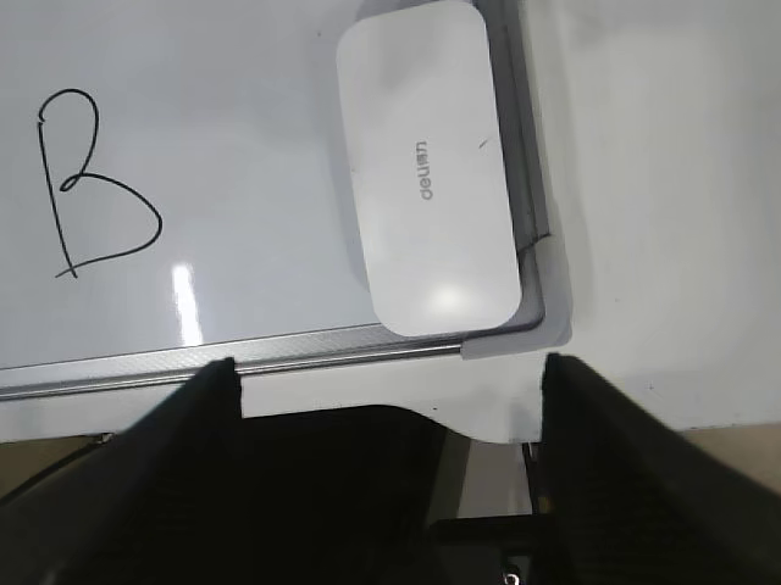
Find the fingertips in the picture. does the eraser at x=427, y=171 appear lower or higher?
Higher
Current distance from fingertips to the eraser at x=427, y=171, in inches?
Around 5.2 inches
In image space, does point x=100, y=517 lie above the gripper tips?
No
